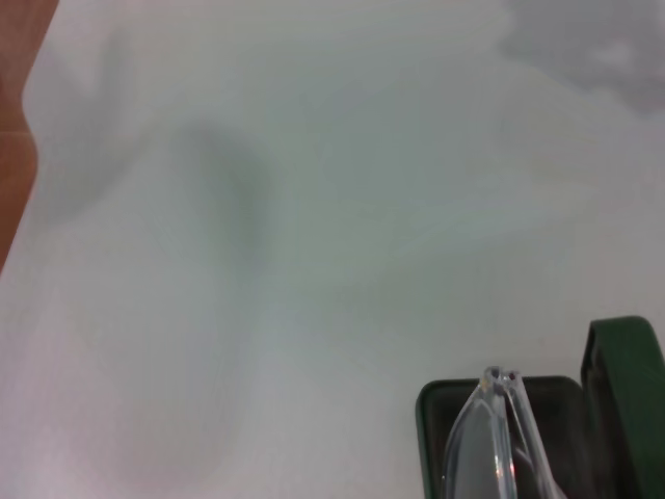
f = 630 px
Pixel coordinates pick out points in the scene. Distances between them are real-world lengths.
Query: Between the spot at pixel [102, 285] and the spot at pixel [433, 298], what's the distance? Reply in plain English.
Result: I get 0.137 metres.
Query: I need the actual distance from the spot at pixel [446, 175] to the spot at pixel [79, 339], not the on-screen one. Reply in plain English.
Result: It's about 0.173 metres.
Query: What distance is there between the spot at pixel [99, 251] and the spot at pixel [136, 97]? Reply in plain English.
Result: Just about 0.085 metres.
Query: Depth check: is the spot at pixel [79, 339] in front of the spot at pixel [136, 97] from the camera's point of view? True or false?
Result: true
Query: Is the spot at pixel [102, 285] less than 0.2 metres away from where the picture was taken? True or false?
Result: false
Query: Give the depth of the spot at pixel [99, 251] relative to the camera. Reply in plain English.
Result: It's roughly 0.269 metres from the lens.
